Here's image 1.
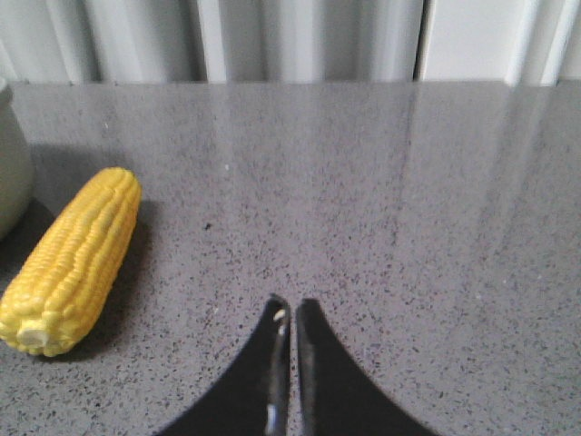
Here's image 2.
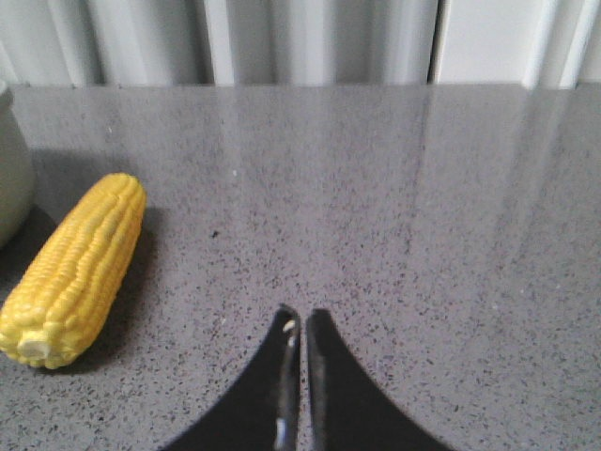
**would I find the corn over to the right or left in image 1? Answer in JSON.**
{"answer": "left"}

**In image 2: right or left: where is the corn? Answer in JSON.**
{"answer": "left"}

